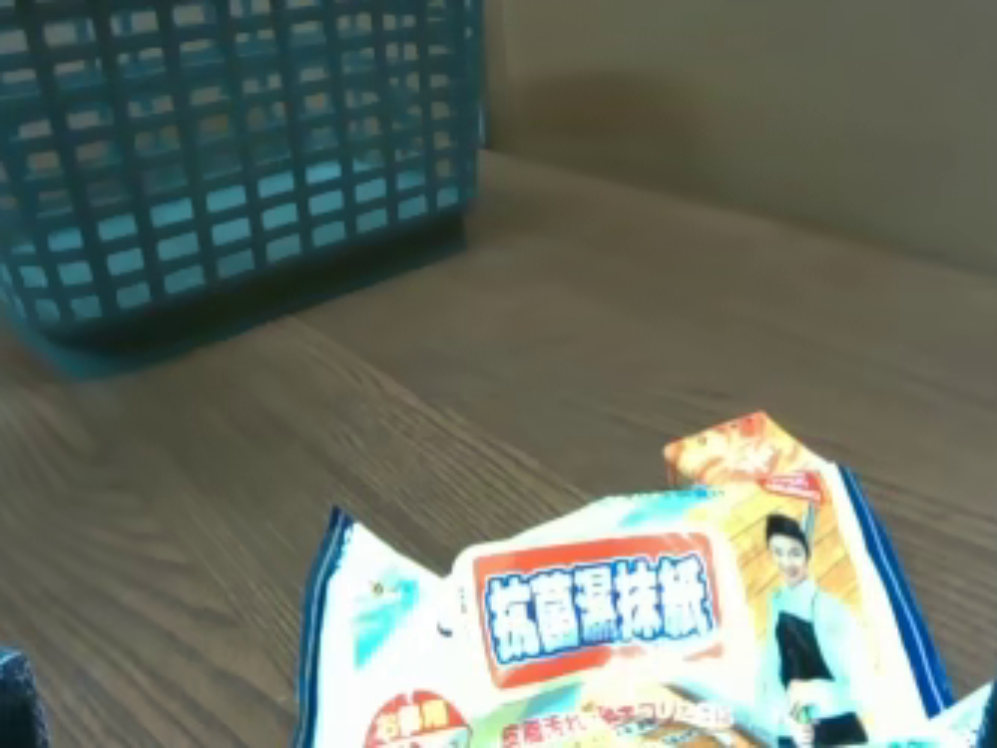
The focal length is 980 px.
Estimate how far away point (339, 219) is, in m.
0.69
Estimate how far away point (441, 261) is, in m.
0.77
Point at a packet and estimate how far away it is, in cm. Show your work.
Position in the image: (537, 680)
Opposite edges: (299, 708), (920, 628)
Size in the image = √((920 - 299)² + (708 - 628)²) = 626 px
True size ≈ 20.6 cm
Depth = focal length × true size / size in the image = 980 × 20.6 / 626 = 32.2 cm
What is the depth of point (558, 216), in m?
0.85
